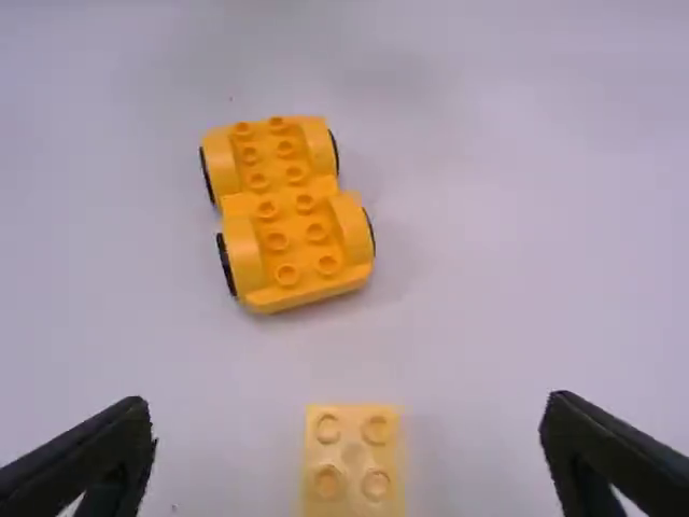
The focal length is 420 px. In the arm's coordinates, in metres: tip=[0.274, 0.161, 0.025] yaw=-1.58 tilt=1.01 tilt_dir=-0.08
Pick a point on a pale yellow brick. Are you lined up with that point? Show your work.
Pale yellow brick: pixel (354, 460)
Going straight down, the gripper lands at: (333, 450)
Offset right in the picture ≈ 0.007 m
Offset up in the picture ≈ -0.003 m
Picture right, in the arm's axes = (cos(yaw), sin(yaw)) = (cos(-1.58), sin(-1.58)) = (-0.009, -1.000)
Picture up, in the arm's axes = (-sin(yaw), cos(yaw)) = (1.000, -0.009)
Move = offset right × picture right + offset up × picture up = 0.007 × (-0.009, -1.000) + (-0.003) × (1.000, -0.009) = (-0.003, -0.007) m
New position = tip + move = (0.274, 0.161) + (-0.003, -0.007) = (0.271, 0.154) m
Length of the move = √((-0.003)² + (-0.007)²) = 0.008 m
Lined up (within 0.02 m)? 0.008 < 0.02, so yes
